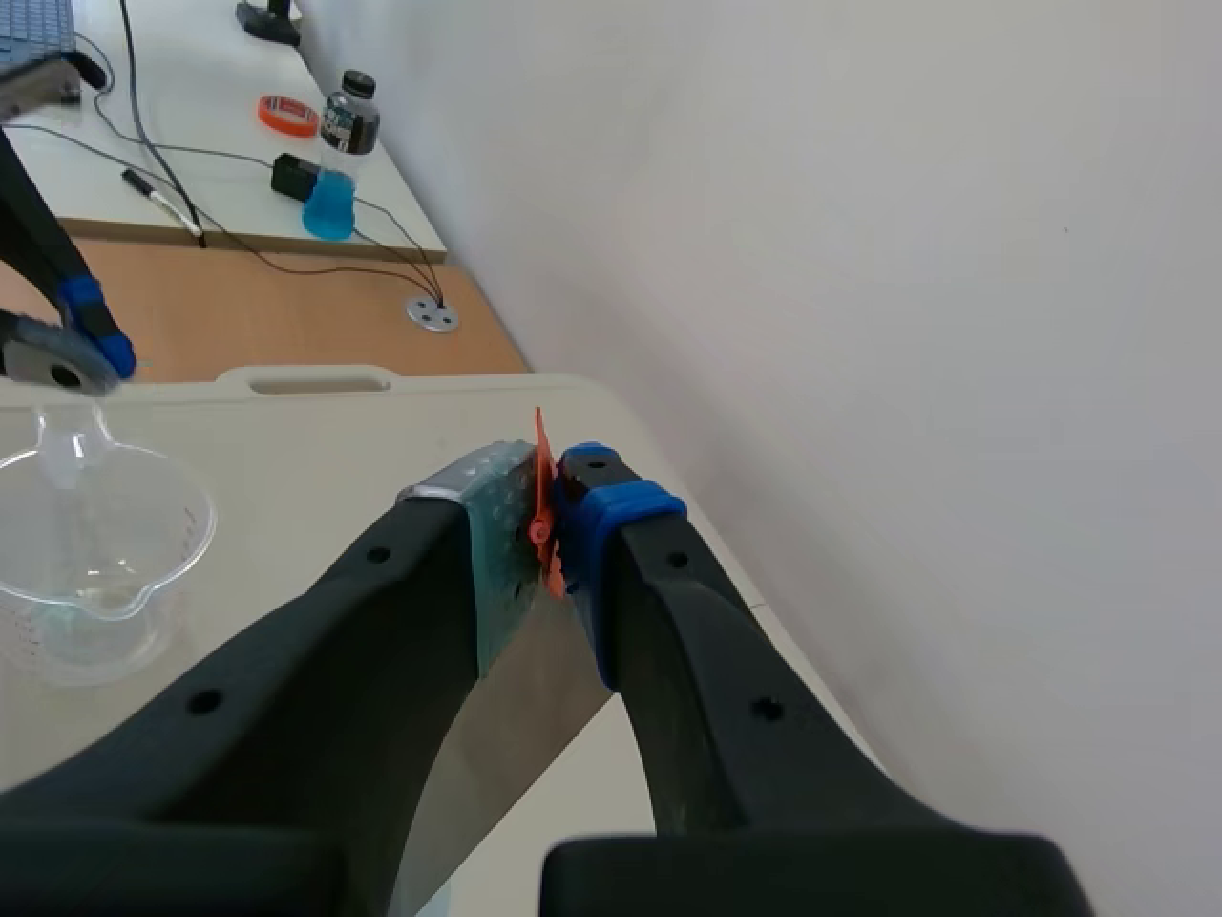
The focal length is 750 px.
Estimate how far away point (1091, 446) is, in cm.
53.3
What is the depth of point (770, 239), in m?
0.722
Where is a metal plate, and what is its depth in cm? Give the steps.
Location: (434, 316)
Edge pixels: (408, 305), (459, 325)
Apparent size = sqrt((459 - 408)^2 + (325 - 305)^2) = 55 px
True size ≈ 7.4 cm
Depth = focal length * true size / apparent size = 750 * 7.4 / 55 = 100.9 cm
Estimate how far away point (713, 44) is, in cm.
74.4
